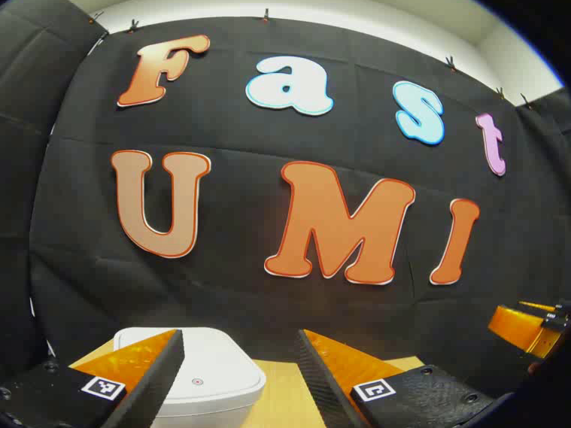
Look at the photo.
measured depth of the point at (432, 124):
62.8 centimeters
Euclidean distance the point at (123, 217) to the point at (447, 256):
102.9 centimeters
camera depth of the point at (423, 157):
63.4 centimeters
